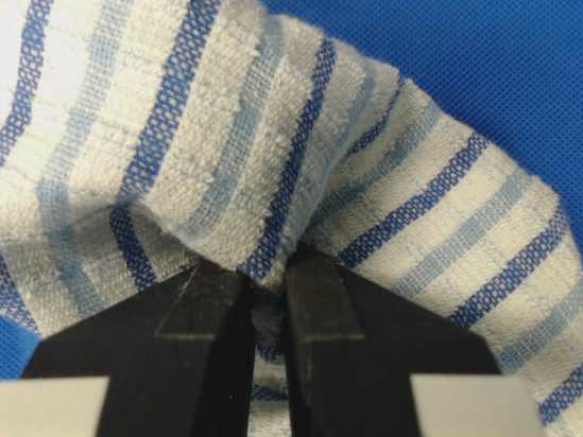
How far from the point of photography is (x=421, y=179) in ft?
0.488

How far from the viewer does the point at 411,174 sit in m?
0.148

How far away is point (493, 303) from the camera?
0.476 feet

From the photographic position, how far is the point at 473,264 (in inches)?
5.73

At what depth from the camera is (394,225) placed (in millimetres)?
148

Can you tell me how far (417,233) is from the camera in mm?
148

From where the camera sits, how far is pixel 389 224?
0.148 m

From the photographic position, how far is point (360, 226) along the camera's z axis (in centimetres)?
14.9

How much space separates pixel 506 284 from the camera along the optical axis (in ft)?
0.477
